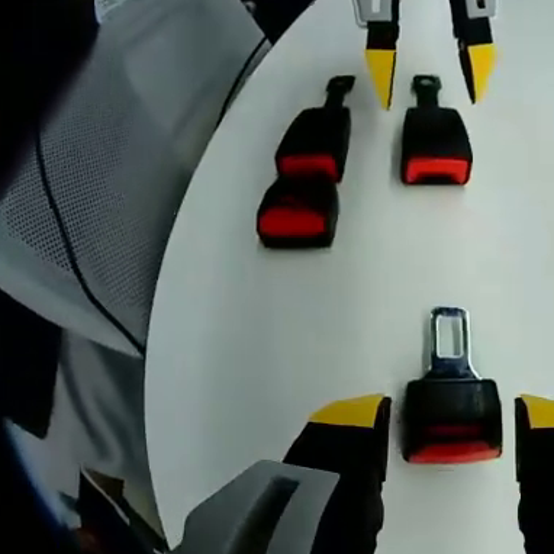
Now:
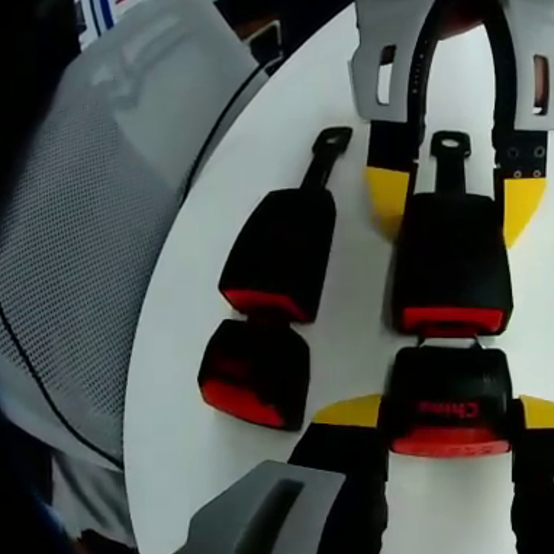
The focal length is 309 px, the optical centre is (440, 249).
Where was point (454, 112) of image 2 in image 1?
[425, 62]
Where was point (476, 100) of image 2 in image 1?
[444, 58]
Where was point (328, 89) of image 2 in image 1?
[329, 50]
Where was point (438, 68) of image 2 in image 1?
[414, 36]
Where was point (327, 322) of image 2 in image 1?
[348, 184]
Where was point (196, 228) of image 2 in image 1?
[233, 144]
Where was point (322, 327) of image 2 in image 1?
[345, 187]
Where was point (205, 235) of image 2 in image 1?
[242, 147]
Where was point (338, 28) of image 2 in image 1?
out of view
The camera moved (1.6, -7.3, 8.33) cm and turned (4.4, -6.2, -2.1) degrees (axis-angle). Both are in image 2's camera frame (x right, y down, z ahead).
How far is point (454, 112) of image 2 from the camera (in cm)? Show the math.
In image 1: (425, 62)
Lens distortion: too large to triangulate
Depth by eye: about 25.0 cm
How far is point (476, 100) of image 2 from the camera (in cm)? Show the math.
In image 1: (444, 58)
Lens distortion: too large to triangulate
Depth by eye: about 26.3 cm
